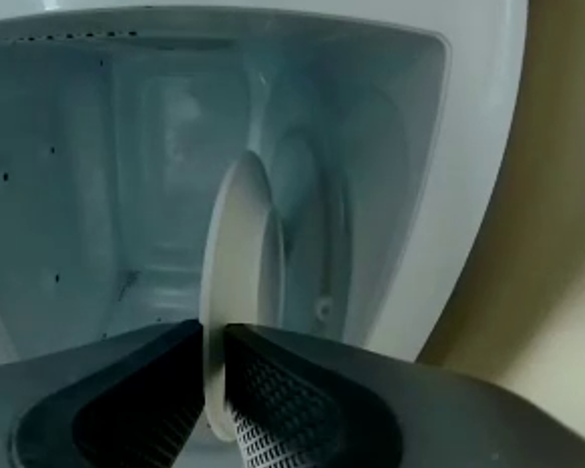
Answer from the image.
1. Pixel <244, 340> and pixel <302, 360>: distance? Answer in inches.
The distance is about 1.0 inches.
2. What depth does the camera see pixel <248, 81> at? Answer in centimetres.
About 26.0 centimetres from the camera.
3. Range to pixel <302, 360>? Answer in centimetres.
Its depth is about 8.8 centimetres.
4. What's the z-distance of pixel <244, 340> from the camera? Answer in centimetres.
Roughly 10.5 centimetres.
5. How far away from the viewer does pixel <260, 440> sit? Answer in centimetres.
Depth: 10.1 centimetres.
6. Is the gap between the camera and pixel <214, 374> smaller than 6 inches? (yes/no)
Yes
